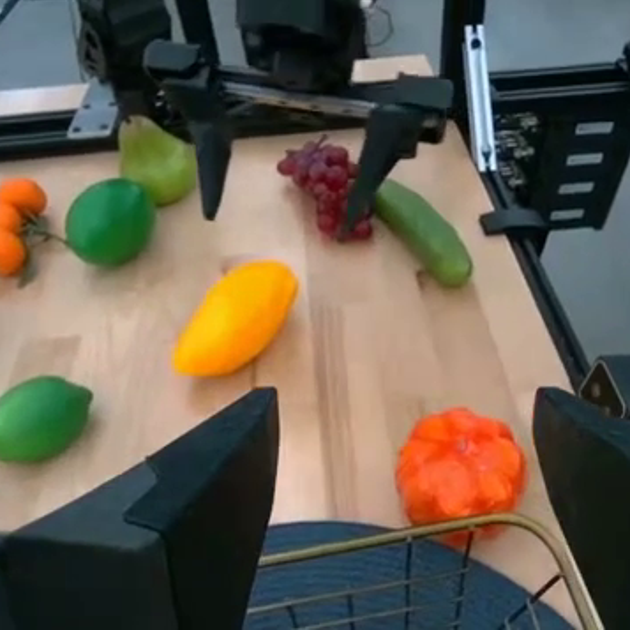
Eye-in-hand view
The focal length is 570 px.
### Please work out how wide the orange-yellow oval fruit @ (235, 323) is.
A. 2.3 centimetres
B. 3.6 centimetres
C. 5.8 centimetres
C. 5.8 centimetres

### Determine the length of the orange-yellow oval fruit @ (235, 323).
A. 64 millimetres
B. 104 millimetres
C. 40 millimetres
B. 104 millimetres

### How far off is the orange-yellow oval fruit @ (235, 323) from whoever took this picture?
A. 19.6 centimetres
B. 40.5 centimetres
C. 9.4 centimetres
B. 40.5 centimetres

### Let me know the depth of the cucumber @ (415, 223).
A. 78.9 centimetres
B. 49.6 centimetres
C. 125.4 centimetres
B. 49.6 centimetres

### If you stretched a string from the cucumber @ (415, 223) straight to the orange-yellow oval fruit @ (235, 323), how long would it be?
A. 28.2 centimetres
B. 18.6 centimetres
B. 18.6 centimetres

